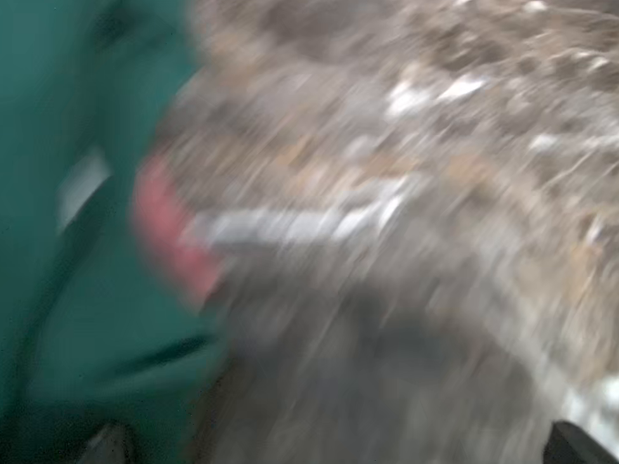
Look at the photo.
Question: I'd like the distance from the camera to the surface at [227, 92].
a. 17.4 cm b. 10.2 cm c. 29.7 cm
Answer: a.

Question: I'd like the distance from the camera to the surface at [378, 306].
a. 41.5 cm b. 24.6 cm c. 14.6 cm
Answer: c.

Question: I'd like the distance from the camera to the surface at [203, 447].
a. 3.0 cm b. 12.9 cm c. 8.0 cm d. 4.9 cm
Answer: b.

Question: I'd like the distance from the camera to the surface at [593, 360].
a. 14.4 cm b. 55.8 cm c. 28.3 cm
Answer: a.

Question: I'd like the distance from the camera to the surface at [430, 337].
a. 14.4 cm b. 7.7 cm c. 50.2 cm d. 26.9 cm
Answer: a.

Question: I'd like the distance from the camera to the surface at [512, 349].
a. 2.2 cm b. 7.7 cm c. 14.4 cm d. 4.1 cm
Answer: c.

